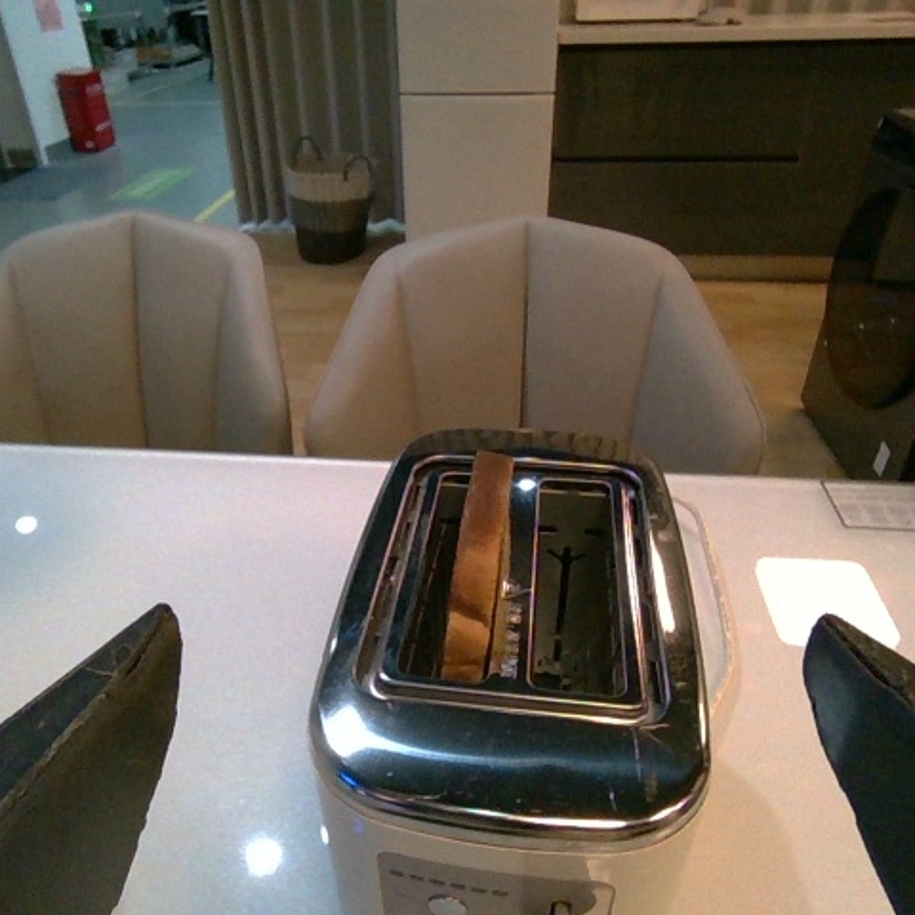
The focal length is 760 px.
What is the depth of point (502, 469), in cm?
35.5
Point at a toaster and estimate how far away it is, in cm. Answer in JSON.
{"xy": [525, 776], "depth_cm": 25.9}
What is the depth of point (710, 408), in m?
0.812
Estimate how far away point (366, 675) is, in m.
0.296
